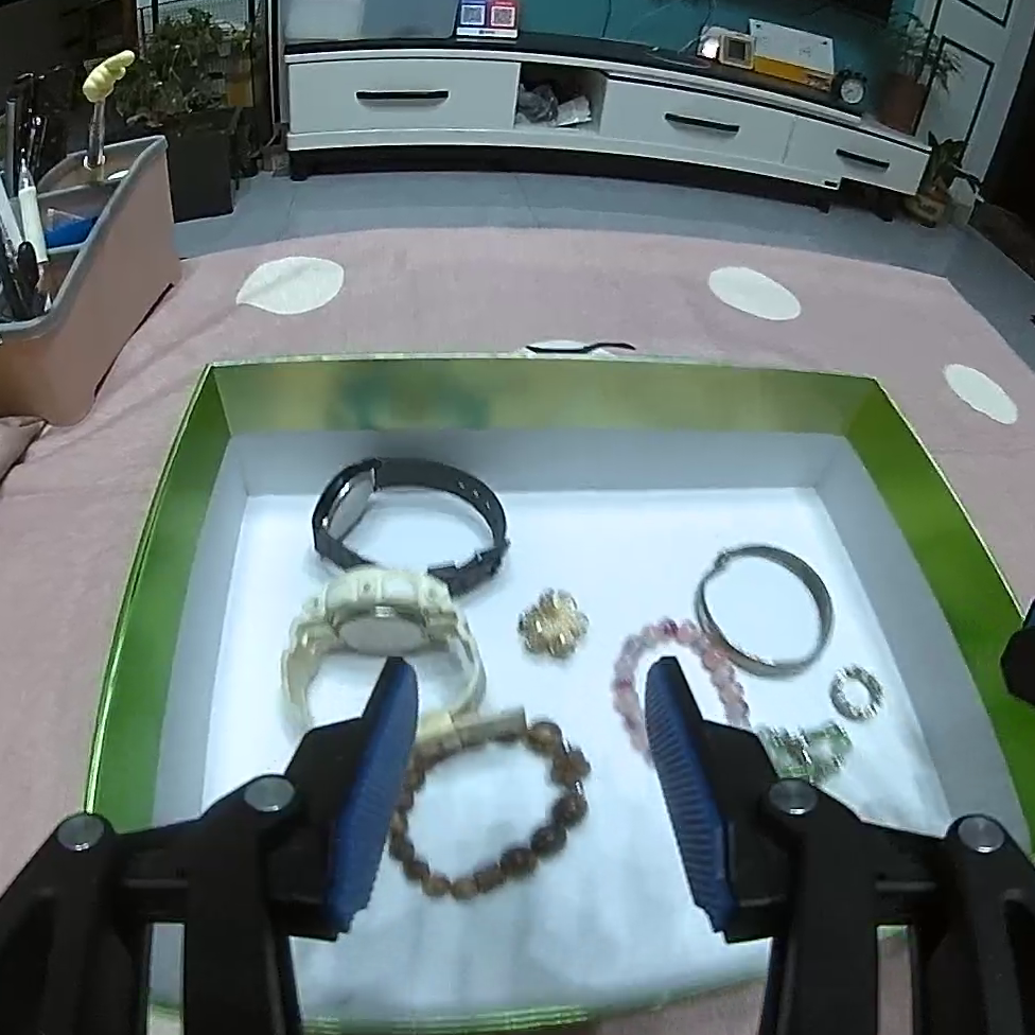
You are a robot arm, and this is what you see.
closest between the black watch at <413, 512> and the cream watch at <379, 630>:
The cream watch.
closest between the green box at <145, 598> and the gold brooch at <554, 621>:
The green box.
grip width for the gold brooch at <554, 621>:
2.5 centimetres.
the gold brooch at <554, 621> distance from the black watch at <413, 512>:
7.8 centimetres.
